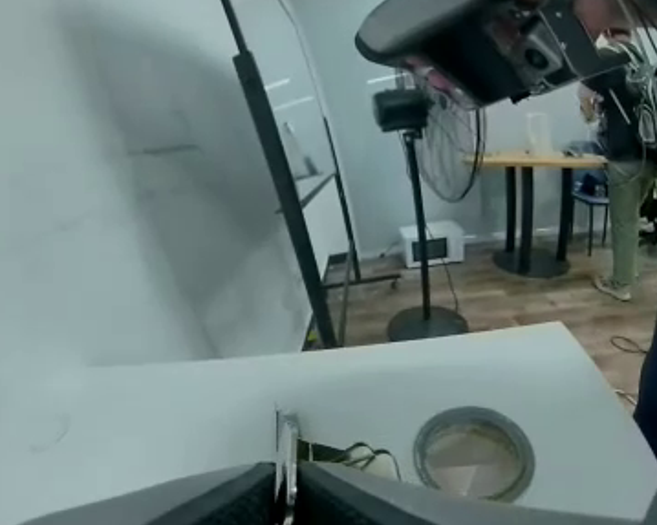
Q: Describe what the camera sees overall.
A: A gripper reaches over a white table that has a grey ring-shaped object on it. Behind the table is a room with a wooden floor, a black stand, a white microwave-like box and a wooden-topped table. A person in light green trousers stands on the right, partly out of view.
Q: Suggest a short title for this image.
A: Gripper over a white table
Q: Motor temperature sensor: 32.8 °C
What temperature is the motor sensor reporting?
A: 32.8 °C
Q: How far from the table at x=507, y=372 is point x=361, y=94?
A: Approx. 2.516 metres
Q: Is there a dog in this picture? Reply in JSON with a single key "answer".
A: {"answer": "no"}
